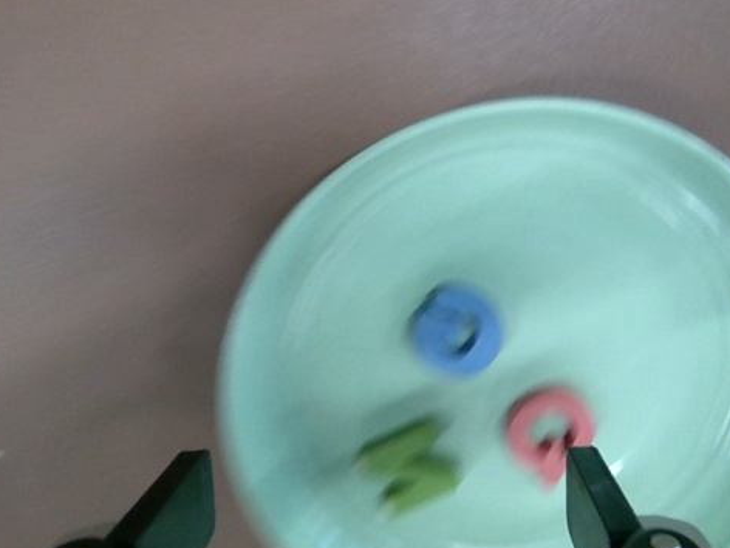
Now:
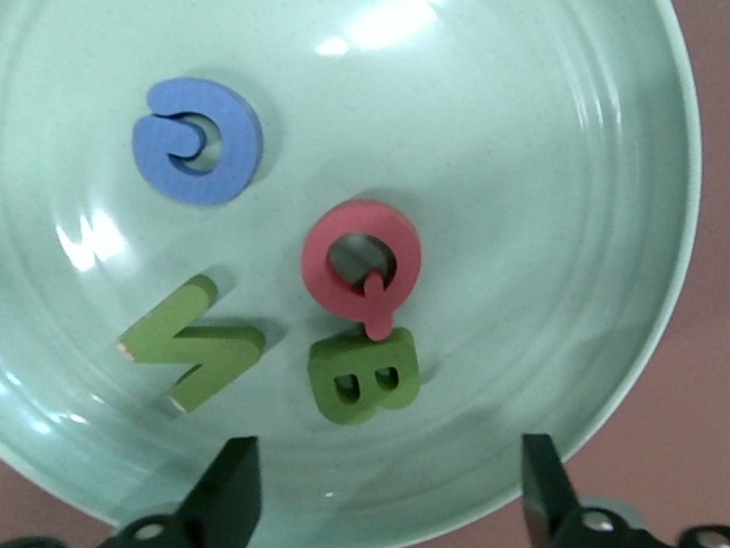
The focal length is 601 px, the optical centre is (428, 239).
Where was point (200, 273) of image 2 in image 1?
[428, 414]
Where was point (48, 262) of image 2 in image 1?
[324, 390]
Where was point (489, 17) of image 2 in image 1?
[678, 278]
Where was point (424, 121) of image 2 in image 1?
[615, 337]
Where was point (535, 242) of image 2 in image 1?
[672, 430]
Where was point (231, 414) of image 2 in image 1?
[421, 518]
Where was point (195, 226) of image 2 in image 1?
[435, 381]
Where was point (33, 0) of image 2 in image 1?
[373, 218]
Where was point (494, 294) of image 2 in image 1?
[633, 462]
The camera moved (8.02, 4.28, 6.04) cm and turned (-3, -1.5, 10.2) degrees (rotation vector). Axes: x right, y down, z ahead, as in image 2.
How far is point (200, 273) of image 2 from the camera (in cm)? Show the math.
Same point in image 1: (428, 414)
Lens distortion: small
Without the rotation = (428, 414) rotated by (3, 1.5, -10.2) degrees = (471, 377)
Parallax in x = 471 - 200 = 271 px
Pixels from centre = 471 - 428 = 43 px
Depth = (focal length × move right - pixels from centre × move ahead) / parallax = (601 × 8.02 - 43 × 6.04) / 271 = (4820.02 - 259.72) / 271 = 4560.3 / 271 = 16.8 cm
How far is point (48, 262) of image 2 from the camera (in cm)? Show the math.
Same point in image 1: (324, 390)
Lens distortion: small
Without the rotation = (324, 390) rotated by (3, 1.5, -10.2) degrees = (366, 371)
Parallax in x = 366 - 48 = 318 px
Pixels from centre = 366 - 428 = -62 px
Depth = (focal length × move right - pixels from centre × move ahead) / parallax = (601 × 8.02 - (-62) × 6.04) / 318 = (4820.02 - (-374.48)) / 318 = 5194.5 / 318 = 16.3 cm
